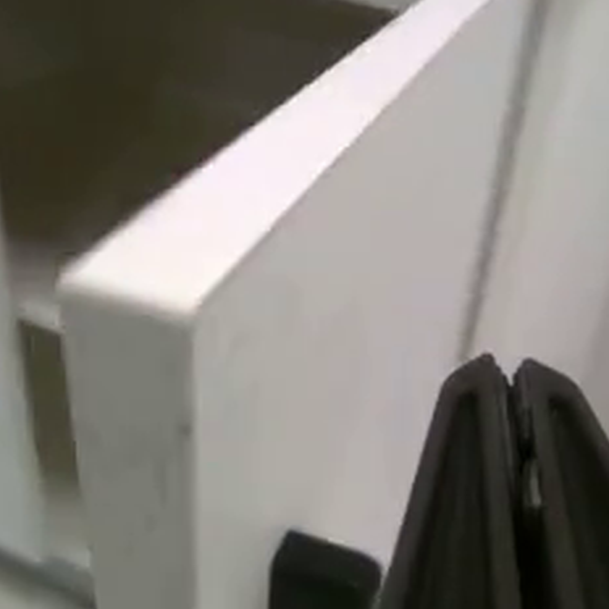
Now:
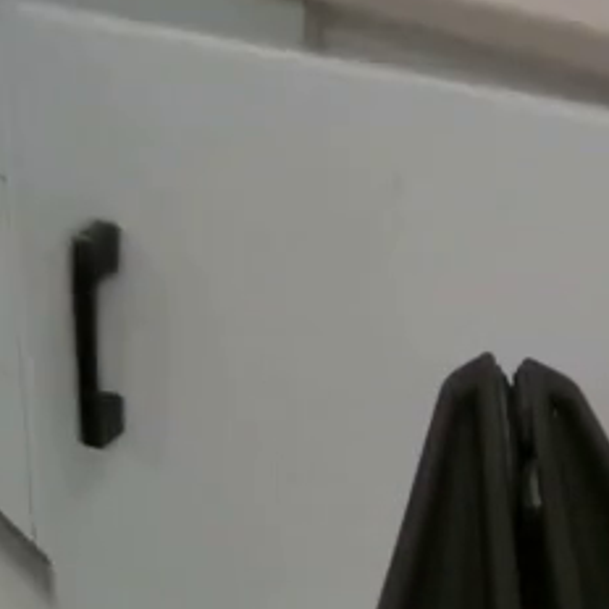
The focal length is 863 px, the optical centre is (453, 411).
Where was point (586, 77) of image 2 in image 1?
out of view
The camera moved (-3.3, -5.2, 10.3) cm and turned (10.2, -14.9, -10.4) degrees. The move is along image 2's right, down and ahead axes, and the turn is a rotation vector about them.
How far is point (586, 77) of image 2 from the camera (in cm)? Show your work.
Match in image 1: out of view, so can't triangulate
Depth by eye ≈ 38.8 cm
